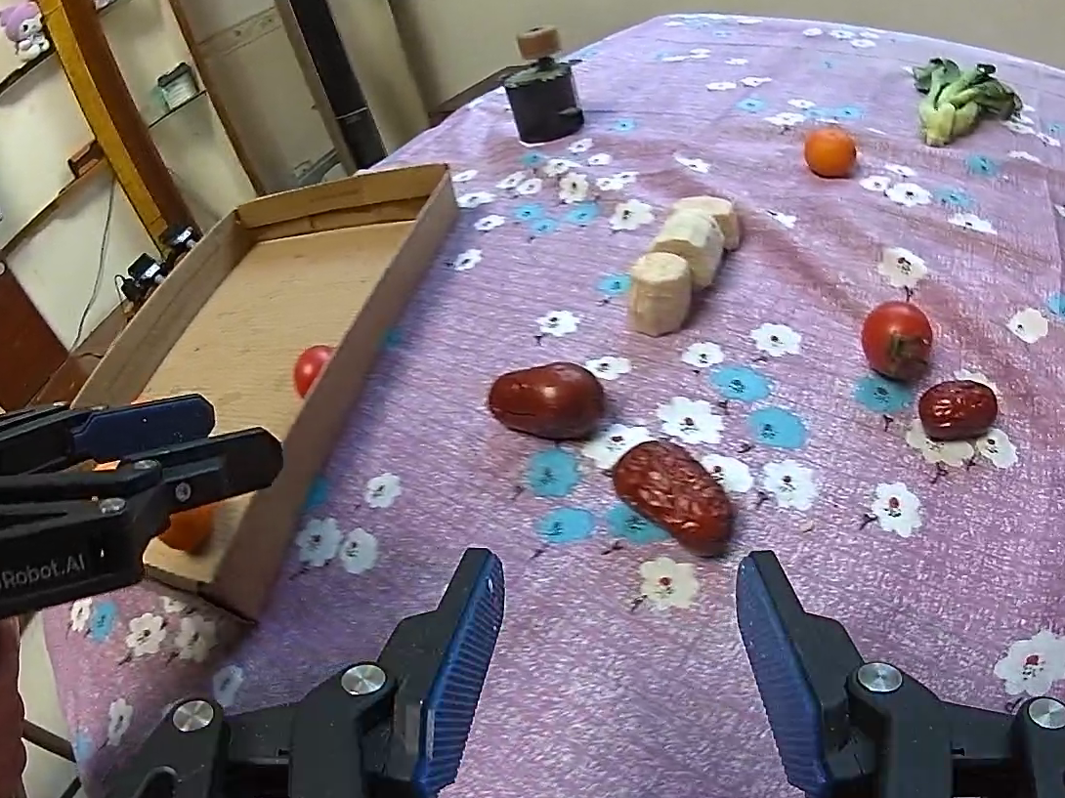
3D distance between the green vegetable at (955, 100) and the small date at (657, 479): 38.2 cm.
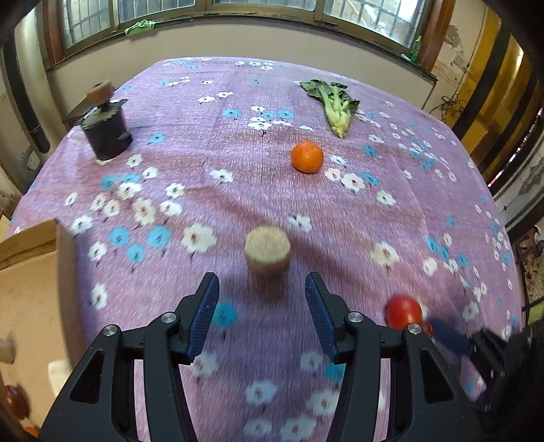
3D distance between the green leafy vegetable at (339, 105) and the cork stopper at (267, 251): 25.9 cm.
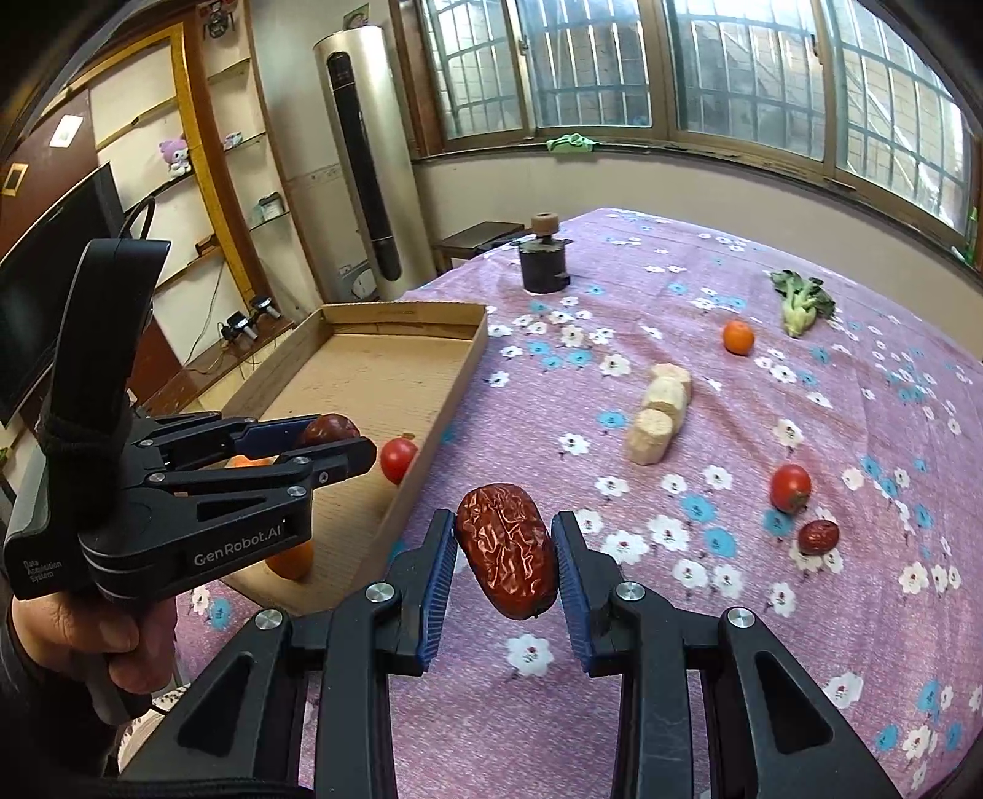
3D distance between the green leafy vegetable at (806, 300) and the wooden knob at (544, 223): 33.0 cm.
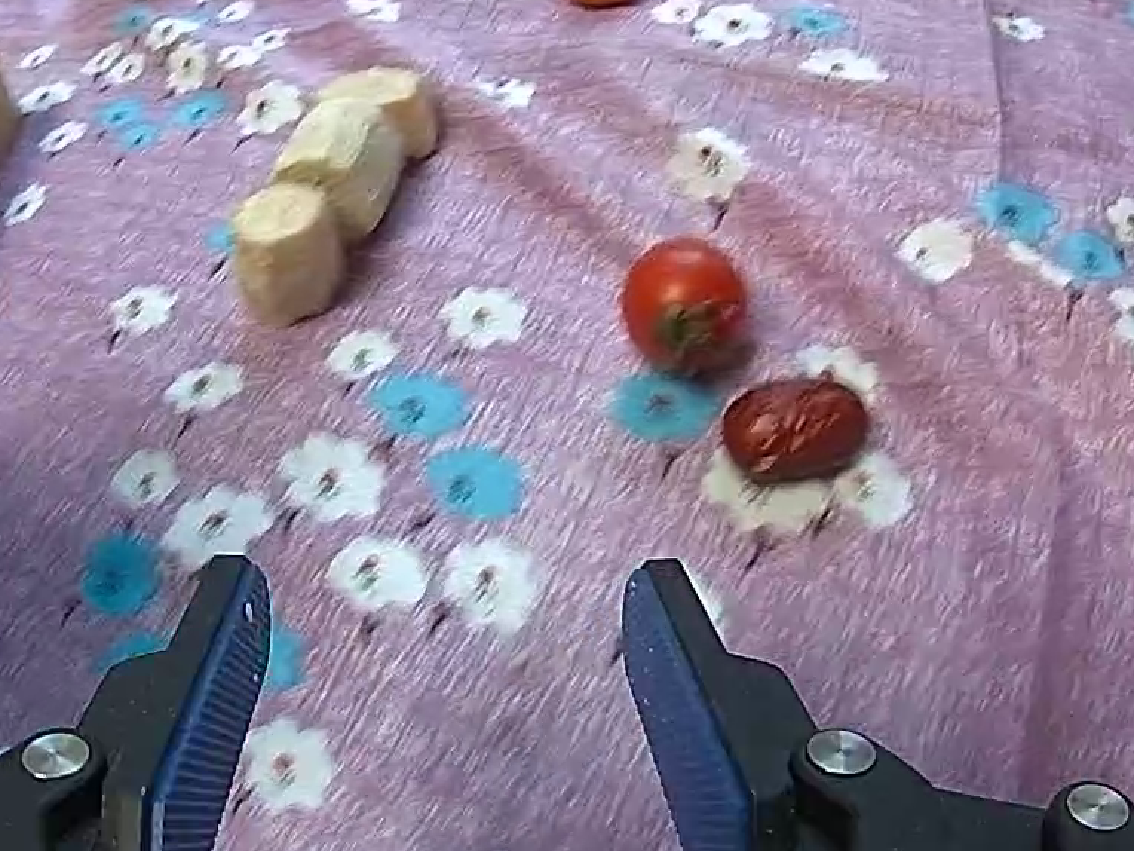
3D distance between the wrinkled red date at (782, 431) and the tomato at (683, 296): 3.6 cm.
